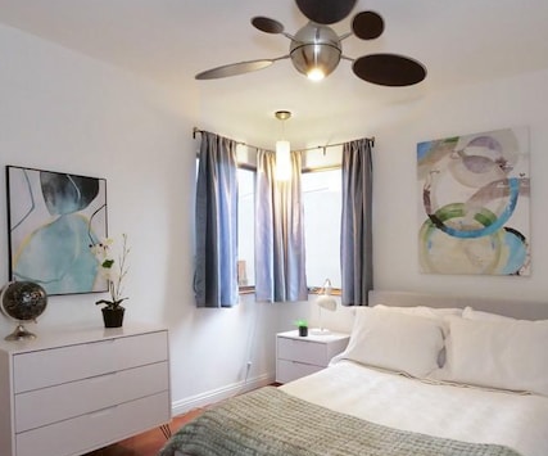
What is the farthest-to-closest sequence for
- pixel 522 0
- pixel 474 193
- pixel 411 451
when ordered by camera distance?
pixel 474 193 > pixel 522 0 > pixel 411 451

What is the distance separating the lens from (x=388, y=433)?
1748 mm

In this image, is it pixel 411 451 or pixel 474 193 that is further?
pixel 474 193

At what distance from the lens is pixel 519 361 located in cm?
228

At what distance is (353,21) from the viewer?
6.08 ft

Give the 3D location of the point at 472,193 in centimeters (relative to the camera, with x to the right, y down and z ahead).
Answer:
(148, -25, 313)

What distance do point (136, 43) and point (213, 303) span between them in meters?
1.92

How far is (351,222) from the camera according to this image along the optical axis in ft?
12.4

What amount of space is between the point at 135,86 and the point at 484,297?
2.97 metres

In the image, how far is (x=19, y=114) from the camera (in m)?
2.76

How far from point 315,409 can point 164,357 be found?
3.95 feet

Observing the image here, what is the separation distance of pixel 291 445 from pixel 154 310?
6.33 ft

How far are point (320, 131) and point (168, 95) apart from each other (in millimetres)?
1433

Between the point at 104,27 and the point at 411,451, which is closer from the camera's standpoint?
the point at 411,451

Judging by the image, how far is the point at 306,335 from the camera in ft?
12.0

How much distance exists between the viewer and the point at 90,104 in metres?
3.07

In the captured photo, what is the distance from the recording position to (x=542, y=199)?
2874 mm

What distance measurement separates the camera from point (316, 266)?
4277 millimetres

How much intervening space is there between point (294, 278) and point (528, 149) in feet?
7.29

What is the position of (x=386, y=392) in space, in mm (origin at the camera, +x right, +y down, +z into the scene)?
(639, 930, 2320)

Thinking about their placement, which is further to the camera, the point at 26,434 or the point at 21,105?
the point at 21,105

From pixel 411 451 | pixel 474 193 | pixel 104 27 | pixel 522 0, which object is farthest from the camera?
pixel 474 193

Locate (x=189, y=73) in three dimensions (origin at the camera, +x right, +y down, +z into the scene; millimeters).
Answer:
(-591, -1083, 3247)
